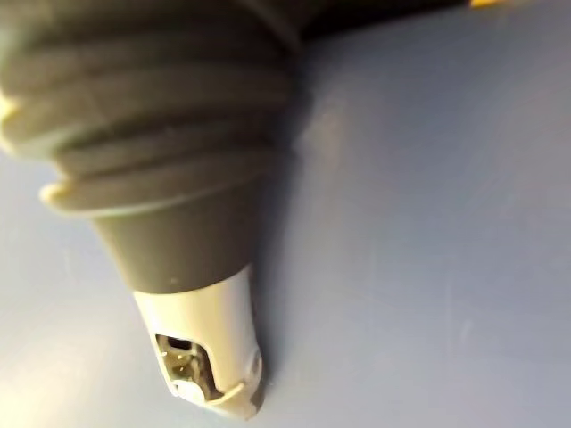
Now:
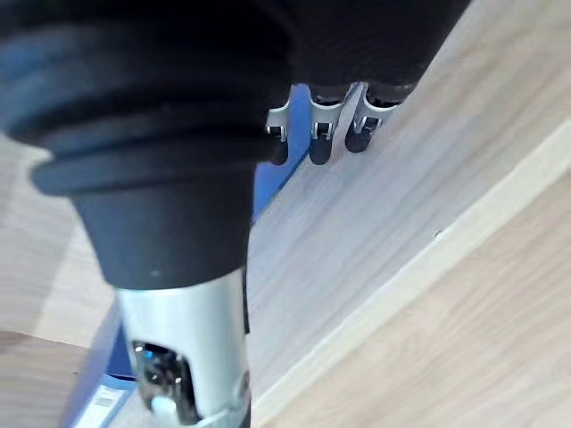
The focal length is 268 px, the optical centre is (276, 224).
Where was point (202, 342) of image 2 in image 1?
moved
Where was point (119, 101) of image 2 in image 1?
on the gripper
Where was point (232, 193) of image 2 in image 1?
on the gripper
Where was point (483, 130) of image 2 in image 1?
out of view
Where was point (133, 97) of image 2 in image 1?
on the gripper
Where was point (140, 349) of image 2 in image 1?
on the gripper
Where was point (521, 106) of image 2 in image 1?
out of view
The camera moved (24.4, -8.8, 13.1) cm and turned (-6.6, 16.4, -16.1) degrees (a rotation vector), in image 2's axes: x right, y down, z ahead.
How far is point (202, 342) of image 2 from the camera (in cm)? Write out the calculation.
In image 1: it moved, so can't triangulate
Depth ≈ 6.5 cm
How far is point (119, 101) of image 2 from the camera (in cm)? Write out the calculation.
In image 1: it moves with the camera, so can't triangulate
Depth ≈ 4.4 cm
